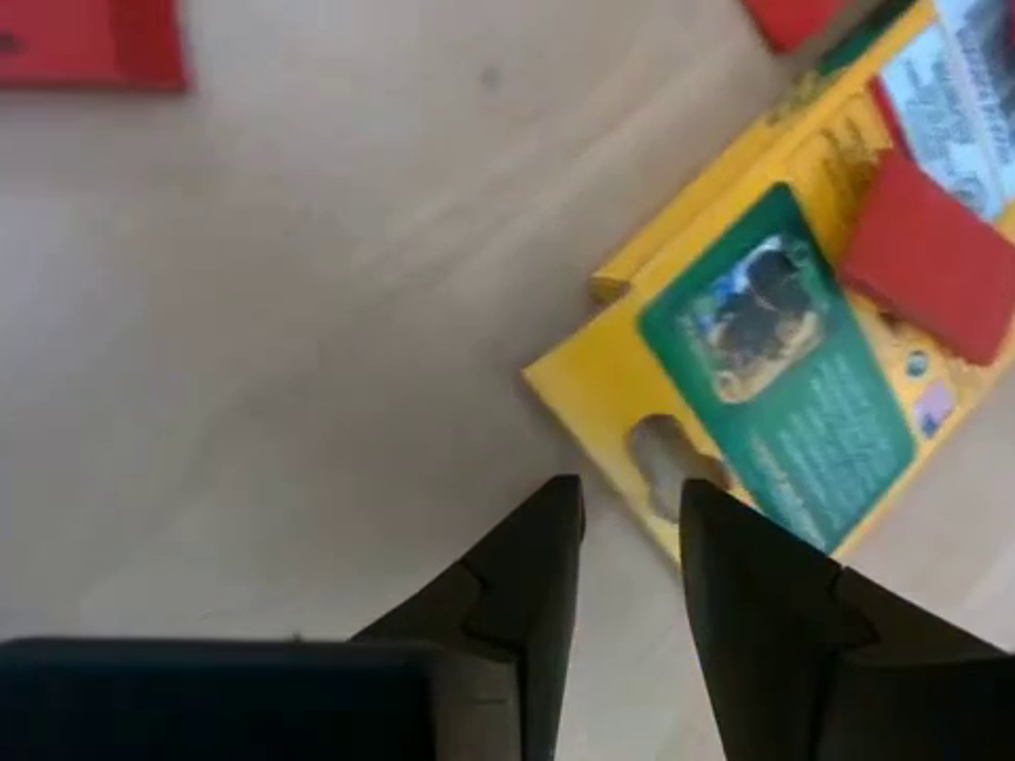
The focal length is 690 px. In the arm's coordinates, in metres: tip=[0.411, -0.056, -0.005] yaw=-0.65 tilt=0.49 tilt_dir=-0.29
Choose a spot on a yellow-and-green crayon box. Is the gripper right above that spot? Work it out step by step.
Yellow-and-green crayon box: at (810, 392)
Where the gripper would land: (623, 506)
Gap right in the picture ≈ 0.031 m
Gap up in the picture ≈ 0.017 m
Picture right, in the arm's axes = (cos(yaw), sin(yaw)) = (cos(-0.65), sin(-0.65)) = (0.796, -0.605)
Picture up, in the arm's axes = (-sin(yaw), cos(yaw)) = (0.605, 0.796)
Move = gap right × picture right + gap up × picture up = 0.031 × (0.796, -0.605) + 0.017 × (0.605, 0.796) = (0.035, -0.005) m
New position = tip + move = (0.411, -0.056) + (0.035, -0.005) = (0.446, -0.061) m
Distance to move = √(0.035² + (-0.005)²) = 0.035 m
Lined up (within 0.02 m)? 0.035 ≥ 0.02, so no
